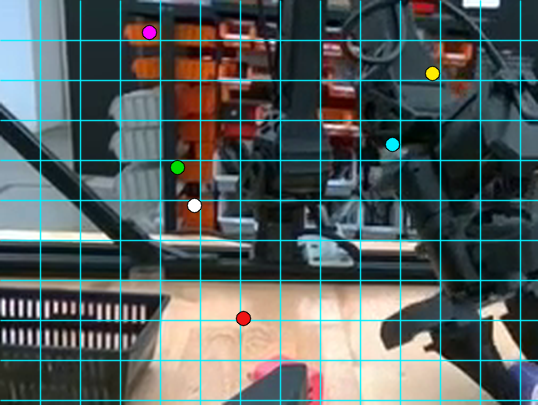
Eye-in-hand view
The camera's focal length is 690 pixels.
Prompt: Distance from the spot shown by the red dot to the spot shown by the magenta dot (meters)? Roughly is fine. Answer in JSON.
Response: {"result_m": 2.2}

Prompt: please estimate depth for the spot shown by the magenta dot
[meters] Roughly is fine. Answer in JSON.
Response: {"result_m": 2.7}

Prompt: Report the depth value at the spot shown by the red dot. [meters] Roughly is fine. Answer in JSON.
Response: {"result_m": 0.7}

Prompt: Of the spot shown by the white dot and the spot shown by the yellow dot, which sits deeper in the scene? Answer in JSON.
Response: {"result": "spot shown by the white dot"}

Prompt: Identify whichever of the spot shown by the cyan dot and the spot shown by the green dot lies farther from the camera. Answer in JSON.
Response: {"result": "spot shown by the green dot"}

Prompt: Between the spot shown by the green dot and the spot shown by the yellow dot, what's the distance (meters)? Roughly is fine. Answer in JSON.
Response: {"result_m": 2.2}

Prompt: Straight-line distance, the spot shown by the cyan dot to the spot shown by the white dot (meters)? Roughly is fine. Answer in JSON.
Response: {"result_m": 2.3}

